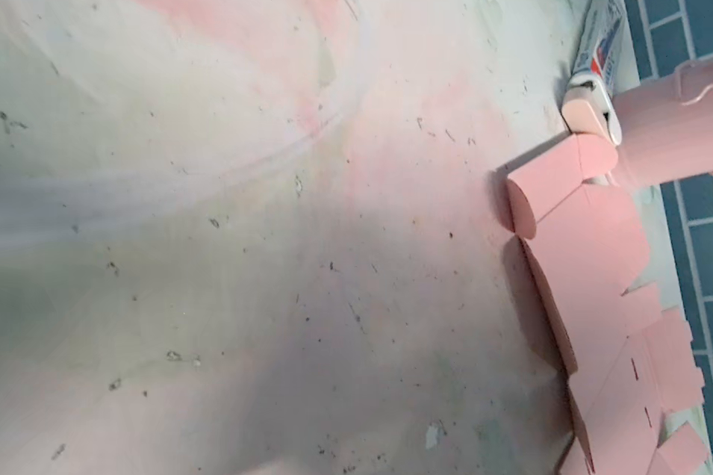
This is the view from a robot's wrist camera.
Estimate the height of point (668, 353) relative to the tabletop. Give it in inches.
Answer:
0.6
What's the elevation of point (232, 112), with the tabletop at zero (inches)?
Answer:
0.0
